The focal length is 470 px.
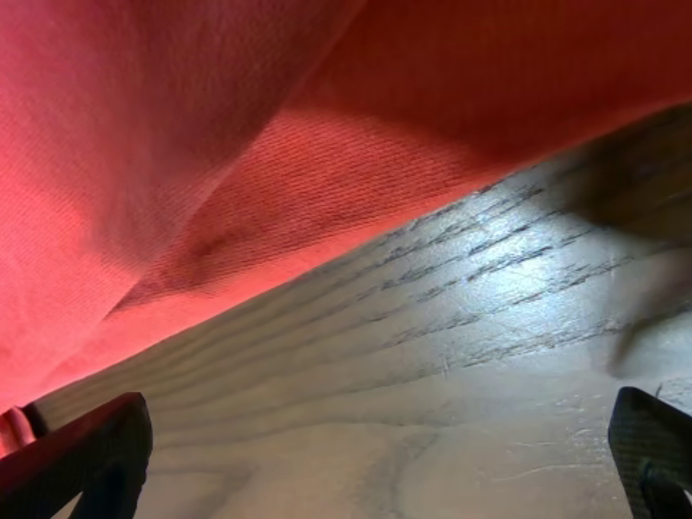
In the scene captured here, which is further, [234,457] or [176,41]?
[234,457]

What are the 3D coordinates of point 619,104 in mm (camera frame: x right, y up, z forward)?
(43, 25, 71)

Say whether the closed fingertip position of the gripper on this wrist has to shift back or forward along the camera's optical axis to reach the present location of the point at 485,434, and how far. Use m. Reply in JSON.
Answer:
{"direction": "forward", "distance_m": 0.027}

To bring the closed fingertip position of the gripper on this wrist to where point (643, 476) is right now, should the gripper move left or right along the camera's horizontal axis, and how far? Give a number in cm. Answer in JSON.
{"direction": "right", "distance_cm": 4.8}

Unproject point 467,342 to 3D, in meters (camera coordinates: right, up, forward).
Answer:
(0.029, -0.019, 0.108)

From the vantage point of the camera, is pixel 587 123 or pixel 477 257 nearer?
pixel 587 123

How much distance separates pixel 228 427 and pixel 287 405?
0.105ft

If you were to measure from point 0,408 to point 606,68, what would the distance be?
0.23 metres

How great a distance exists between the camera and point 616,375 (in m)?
0.10

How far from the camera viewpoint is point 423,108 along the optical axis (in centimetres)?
8.0

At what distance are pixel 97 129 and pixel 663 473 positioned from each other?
0.422 feet

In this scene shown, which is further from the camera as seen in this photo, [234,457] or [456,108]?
[234,457]

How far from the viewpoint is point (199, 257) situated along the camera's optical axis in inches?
4.55

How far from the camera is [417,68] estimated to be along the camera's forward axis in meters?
0.08

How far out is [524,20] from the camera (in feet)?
0.23

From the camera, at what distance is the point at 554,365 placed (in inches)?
4.03

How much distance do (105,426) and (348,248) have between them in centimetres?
5.5

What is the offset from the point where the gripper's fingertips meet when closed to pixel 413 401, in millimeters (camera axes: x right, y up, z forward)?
(12, -4, 30)

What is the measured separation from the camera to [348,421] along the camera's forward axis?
0.14m

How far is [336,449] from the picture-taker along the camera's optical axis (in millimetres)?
149

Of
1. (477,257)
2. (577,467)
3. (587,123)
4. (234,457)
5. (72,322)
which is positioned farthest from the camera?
(234,457)

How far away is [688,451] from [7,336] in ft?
0.60

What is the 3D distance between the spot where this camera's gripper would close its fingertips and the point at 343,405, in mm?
43

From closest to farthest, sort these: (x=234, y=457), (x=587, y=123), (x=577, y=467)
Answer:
1. (x=587, y=123)
2. (x=577, y=467)
3. (x=234, y=457)

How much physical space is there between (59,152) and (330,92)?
68mm

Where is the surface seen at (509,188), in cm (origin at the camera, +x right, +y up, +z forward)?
(3.1, 1.3, 8.5)

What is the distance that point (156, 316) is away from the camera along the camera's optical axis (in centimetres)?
13.2
